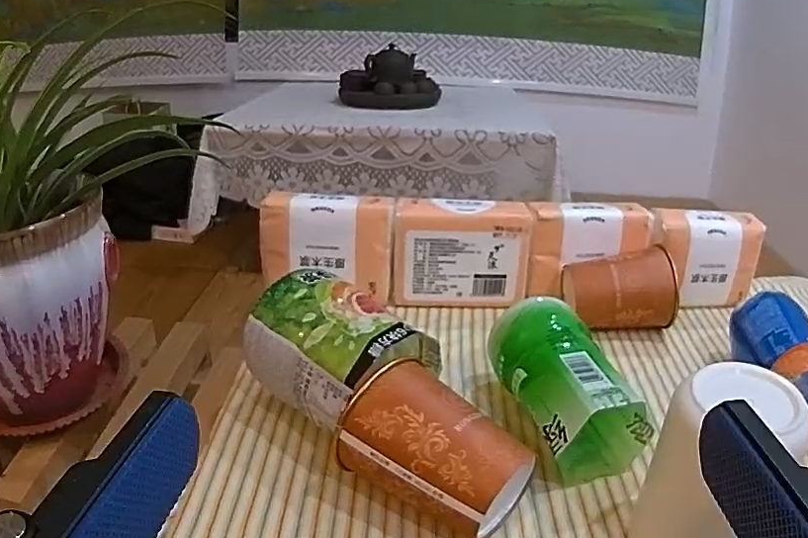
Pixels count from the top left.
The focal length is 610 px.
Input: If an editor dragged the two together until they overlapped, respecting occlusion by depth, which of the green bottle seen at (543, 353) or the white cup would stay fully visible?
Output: The white cup
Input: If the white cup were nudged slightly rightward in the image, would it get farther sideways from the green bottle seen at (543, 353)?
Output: Yes
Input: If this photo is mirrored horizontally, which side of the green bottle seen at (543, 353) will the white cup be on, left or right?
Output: Left
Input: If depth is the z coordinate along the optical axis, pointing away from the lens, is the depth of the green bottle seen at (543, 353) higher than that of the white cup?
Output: Yes
